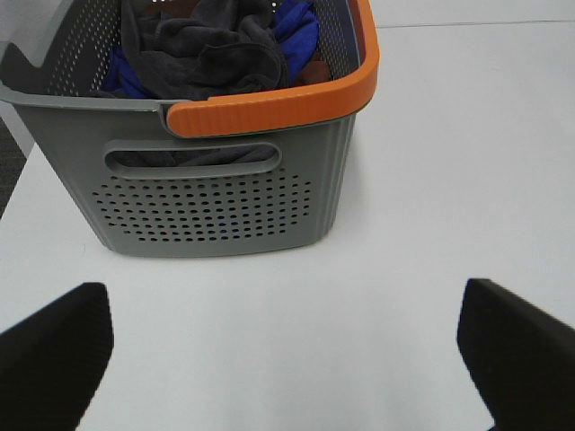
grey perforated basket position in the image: (225, 197)
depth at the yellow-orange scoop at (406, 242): No yellow-orange scoop in this image.
